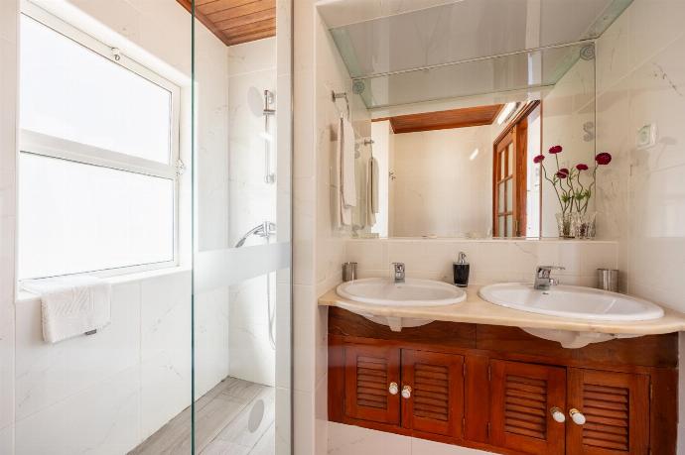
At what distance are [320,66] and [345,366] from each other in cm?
130

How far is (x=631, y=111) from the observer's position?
1.23m

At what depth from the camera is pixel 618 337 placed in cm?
91

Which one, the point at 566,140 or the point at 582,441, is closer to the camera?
the point at 582,441

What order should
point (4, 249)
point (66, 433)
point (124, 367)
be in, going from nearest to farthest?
point (4, 249), point (66, 433), point (124, 367)

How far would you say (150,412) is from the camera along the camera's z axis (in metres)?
1.55

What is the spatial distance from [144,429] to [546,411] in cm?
182

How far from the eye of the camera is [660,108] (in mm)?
1083

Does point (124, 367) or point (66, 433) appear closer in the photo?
point (66, 433)

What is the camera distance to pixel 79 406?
4.11ft

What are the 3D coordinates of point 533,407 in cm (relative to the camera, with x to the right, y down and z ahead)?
(68, 65, 108)

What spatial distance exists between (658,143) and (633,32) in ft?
1.67

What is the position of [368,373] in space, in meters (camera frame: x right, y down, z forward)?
(0.11, 0.61, 1.27)

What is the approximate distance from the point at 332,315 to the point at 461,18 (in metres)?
1.48

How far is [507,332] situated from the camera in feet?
3.58

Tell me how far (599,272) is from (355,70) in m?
1.57

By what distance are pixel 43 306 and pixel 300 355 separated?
3.18ft

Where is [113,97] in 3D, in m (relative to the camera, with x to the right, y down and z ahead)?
(-1.17, -0.67, 1.54)

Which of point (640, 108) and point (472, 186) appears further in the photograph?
point (472, 186)

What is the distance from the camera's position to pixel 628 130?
125 cm

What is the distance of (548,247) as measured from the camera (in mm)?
1380

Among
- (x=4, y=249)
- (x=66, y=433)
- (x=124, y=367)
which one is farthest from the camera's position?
(x=124, y=367)

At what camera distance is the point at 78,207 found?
139cm
